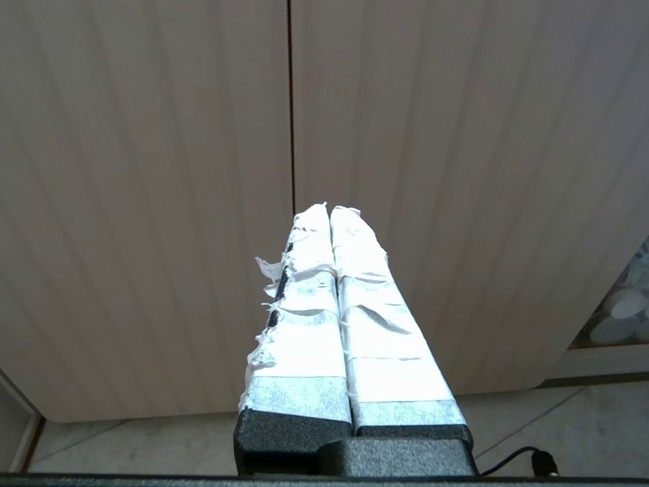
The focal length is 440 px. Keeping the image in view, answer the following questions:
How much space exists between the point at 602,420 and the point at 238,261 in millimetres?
724

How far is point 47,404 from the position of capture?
67.0 centimetres

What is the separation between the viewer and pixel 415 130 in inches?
15.73

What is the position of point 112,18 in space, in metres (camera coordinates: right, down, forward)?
(-0.151, -0.159, 0.302)

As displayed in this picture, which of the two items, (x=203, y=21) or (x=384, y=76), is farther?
(x=384, y=76)

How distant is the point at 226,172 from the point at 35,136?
0.16 meters

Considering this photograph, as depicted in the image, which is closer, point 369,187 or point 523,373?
point 369,187

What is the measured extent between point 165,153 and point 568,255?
0.47m

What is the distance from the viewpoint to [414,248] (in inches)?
19.88

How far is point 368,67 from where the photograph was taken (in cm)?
35.4

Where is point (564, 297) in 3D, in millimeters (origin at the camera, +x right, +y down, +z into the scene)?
(314, 71, 607)

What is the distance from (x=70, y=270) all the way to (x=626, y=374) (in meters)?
0.94

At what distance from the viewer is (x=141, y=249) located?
455 mm

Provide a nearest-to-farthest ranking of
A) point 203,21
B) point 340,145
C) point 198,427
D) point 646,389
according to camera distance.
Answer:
1. point 203,21
2. point 340,145
3. point 198,427
4. point 646,389

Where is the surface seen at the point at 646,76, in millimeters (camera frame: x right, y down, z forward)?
(270, -141, 395)

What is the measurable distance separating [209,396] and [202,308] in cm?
23.1

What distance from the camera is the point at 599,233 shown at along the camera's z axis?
1.721 ft

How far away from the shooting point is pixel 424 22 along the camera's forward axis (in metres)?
0.34

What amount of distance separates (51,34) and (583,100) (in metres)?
0.43

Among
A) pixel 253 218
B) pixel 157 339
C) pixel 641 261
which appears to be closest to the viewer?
pixel 253 218

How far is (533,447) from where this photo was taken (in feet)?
2.52

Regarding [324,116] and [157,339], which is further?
[157,339]

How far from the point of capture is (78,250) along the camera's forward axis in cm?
44.7
